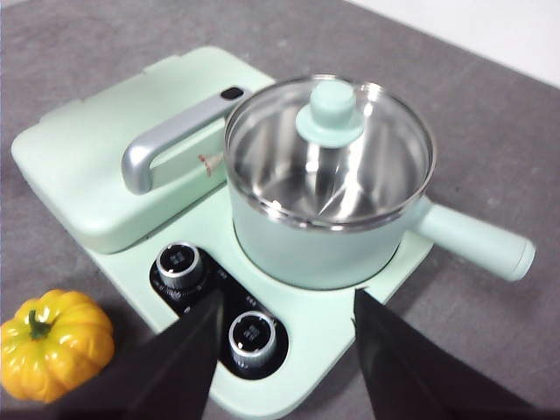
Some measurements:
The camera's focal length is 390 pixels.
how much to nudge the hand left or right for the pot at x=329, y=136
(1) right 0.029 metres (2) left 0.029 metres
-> 1
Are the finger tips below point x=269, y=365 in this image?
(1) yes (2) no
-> 2
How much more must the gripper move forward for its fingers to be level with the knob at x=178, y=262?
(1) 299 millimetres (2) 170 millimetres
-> 2
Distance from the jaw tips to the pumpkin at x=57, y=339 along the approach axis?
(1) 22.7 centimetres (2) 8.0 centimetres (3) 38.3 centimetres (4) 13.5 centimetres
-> 4
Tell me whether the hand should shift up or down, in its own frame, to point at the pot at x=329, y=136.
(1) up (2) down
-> 1
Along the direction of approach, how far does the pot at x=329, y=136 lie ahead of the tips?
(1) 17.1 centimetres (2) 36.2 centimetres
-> 1
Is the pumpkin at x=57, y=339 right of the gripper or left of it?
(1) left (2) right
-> 1
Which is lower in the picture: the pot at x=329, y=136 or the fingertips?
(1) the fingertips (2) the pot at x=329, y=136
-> 1
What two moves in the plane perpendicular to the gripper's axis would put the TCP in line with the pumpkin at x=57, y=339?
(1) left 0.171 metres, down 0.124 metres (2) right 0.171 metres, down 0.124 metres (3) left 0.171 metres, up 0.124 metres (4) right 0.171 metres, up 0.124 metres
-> 1
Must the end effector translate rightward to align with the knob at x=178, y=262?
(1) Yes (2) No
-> 2
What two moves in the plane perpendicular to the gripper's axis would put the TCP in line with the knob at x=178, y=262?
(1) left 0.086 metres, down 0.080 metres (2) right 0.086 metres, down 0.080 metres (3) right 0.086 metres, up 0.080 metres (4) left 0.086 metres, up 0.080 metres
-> 1
